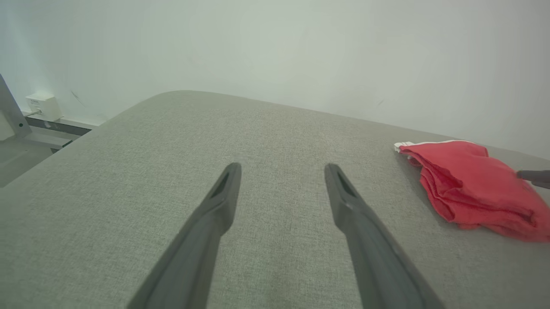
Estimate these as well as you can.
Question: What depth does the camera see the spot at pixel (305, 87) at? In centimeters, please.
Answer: about 64.0 cm

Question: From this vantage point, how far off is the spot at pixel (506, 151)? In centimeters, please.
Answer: about 45.0 cm

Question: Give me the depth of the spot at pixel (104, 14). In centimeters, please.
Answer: about 56.8 cm

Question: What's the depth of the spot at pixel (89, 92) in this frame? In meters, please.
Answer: about 0.708 m

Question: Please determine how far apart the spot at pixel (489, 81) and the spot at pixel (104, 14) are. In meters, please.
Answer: about 1.133 m

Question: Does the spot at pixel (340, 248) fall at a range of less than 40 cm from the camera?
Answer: yes

